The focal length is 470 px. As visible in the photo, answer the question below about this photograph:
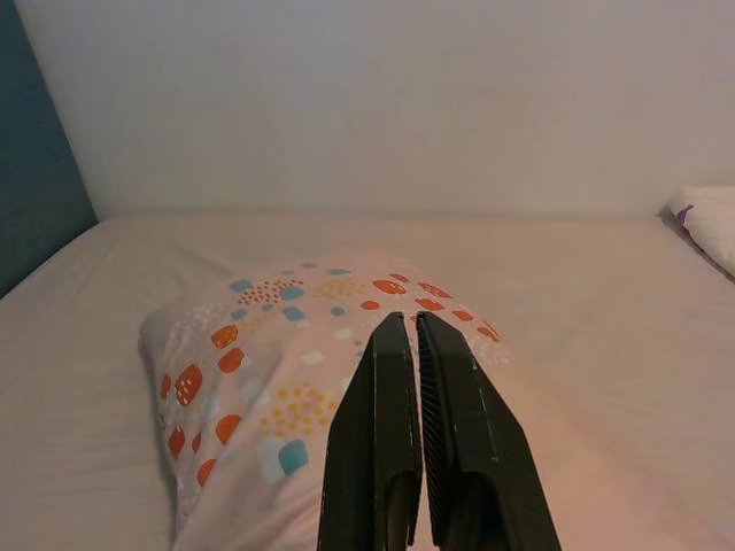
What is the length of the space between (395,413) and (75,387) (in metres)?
0.645

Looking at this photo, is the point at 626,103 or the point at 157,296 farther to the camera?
the point at 626,103

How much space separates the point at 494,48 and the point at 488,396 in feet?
2.994

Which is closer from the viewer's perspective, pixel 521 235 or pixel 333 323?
pixel 333 323

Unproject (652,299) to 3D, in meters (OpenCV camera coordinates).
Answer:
(0.486, 0.051, 0.795)

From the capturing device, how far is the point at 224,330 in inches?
19.49

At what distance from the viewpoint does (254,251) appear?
874 mm

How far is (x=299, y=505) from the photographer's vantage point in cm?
28.9

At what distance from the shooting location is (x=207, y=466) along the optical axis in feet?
1.228

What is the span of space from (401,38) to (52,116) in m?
0.665

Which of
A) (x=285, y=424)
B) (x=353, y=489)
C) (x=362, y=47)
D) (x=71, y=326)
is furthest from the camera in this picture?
(x=362, y=47)

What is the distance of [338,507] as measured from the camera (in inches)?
2.56

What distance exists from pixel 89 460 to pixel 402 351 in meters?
0.539

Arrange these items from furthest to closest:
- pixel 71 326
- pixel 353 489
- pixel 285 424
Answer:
pixel 71 326, pixel 285 424, pixel 353 489

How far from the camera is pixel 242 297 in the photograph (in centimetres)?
53.8

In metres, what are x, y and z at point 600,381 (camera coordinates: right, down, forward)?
(0.310, 0.150, 0.623)

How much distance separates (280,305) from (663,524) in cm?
37.6

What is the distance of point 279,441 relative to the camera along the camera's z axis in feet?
1.112

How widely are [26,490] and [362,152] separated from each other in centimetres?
74.7

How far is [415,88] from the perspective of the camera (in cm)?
89.2

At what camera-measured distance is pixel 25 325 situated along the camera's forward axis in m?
0.692

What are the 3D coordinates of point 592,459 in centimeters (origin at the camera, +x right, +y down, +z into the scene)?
(16.7, 14.2, 34.7)

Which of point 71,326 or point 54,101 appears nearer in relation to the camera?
point 71,326
